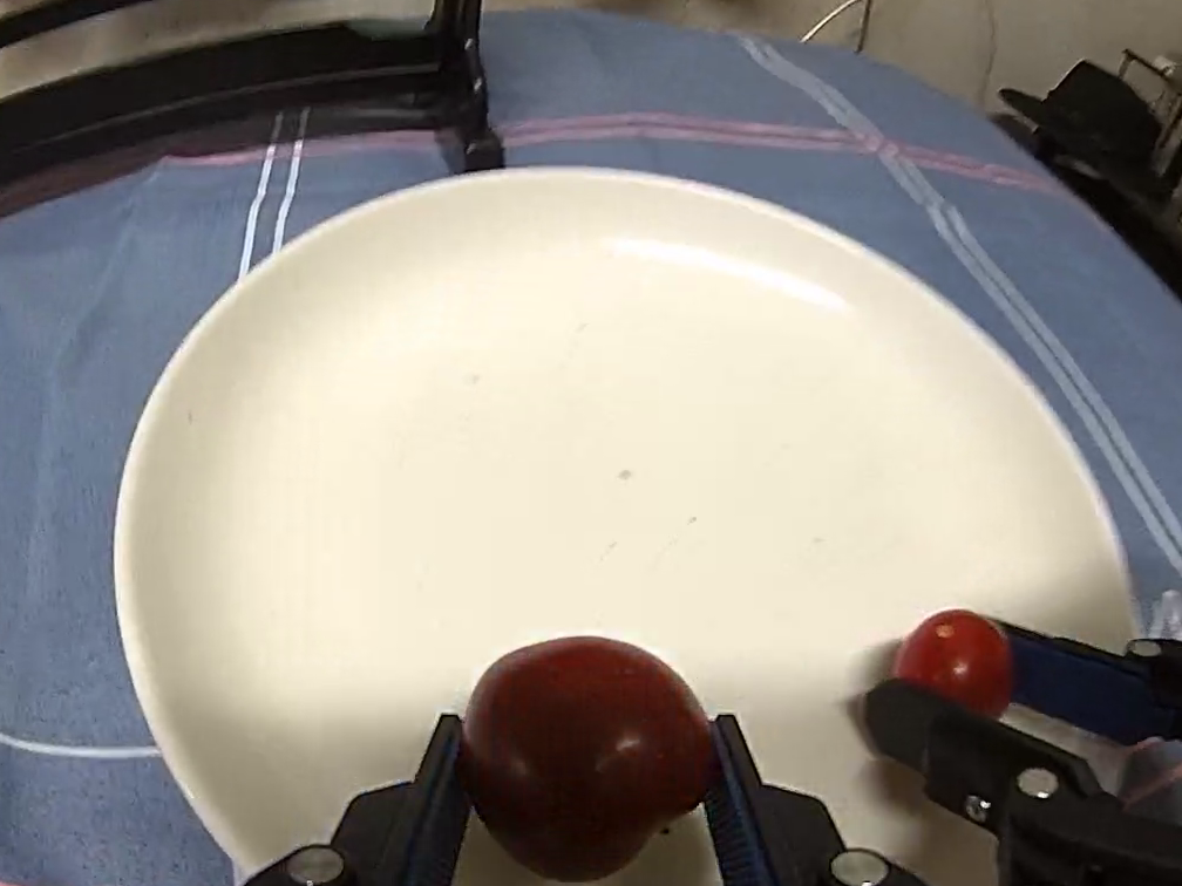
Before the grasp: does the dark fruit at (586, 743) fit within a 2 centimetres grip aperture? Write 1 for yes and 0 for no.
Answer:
0
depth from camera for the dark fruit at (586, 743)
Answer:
Somewhere near 9.7 centimetres.
